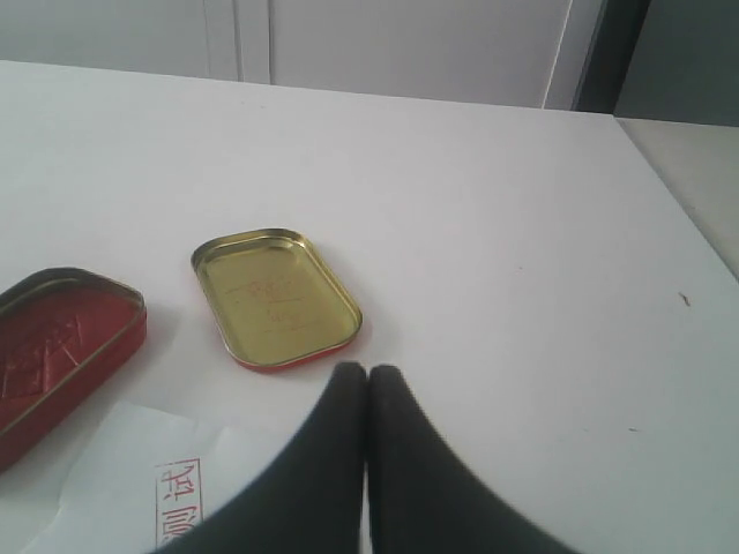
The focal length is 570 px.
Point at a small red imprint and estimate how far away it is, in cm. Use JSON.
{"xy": [177, 502], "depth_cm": 27.6}
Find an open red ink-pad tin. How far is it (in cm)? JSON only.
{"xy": [58, 347], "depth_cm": 33.6}
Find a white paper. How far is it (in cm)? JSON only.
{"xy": [117, 473], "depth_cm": 28.8}
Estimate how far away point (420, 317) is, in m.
0.393
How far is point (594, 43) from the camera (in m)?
0.756
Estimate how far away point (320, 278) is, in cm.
41.8
